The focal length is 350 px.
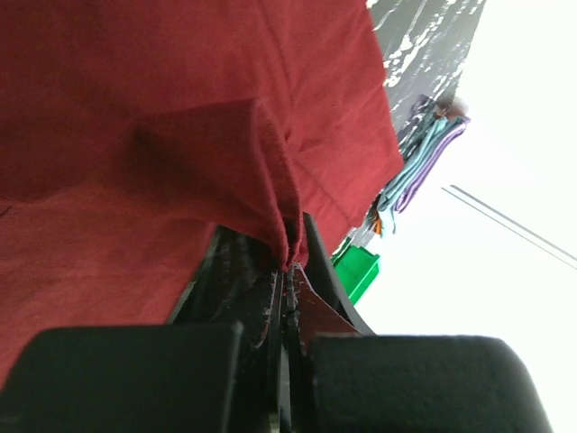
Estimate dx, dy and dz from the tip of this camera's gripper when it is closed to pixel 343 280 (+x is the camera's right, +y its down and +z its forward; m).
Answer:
(0.110, 0.101, 0.552)

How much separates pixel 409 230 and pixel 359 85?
2.390 feet

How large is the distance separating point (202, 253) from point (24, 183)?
0.480 ft

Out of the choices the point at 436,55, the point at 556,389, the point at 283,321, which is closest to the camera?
the point at 283,321

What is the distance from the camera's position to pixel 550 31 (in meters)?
0.44

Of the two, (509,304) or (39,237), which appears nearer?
(39,237)

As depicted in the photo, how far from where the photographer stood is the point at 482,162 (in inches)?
30.55

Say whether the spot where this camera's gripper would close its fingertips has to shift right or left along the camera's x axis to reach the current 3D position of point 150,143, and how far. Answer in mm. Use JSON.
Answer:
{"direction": "left", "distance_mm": 59}

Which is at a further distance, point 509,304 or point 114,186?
point 509,304

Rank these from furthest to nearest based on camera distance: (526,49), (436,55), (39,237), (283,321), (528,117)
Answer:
(528,117)
(526,49)
(436,55)
(39,237)
(283,321)

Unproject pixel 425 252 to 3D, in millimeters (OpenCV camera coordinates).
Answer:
(360, 85, 927)

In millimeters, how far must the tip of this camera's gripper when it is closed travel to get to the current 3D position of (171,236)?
104

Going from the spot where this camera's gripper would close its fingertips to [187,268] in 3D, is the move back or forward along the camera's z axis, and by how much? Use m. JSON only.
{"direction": "forward", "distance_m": 0.113}

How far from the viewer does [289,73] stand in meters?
0.21

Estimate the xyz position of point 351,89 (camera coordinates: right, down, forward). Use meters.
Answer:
(0.049, -0.104, 0.281)

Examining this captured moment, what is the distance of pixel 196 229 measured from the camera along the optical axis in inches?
9.51

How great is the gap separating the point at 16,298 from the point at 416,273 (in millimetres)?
894

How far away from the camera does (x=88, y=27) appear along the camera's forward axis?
0.11 meters

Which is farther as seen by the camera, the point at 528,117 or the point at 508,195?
the point at 508,195

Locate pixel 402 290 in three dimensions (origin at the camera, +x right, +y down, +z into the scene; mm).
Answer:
(294, 185, 917)

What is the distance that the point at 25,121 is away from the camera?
0.12m

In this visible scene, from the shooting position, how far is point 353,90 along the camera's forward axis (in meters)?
0.29

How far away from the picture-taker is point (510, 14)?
0.46 metres

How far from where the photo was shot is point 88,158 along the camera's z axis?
14.2cm

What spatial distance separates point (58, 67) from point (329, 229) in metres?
0.41

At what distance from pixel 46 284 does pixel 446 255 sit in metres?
0.92

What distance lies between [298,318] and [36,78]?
112 mm
